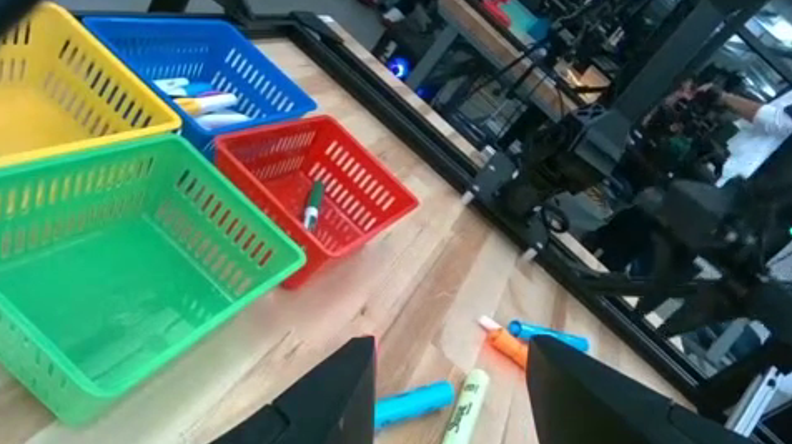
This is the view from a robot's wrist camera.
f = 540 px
Is the baskets @ 308,198 within a radius of 220 millimeters around the gripper fingertips?

No

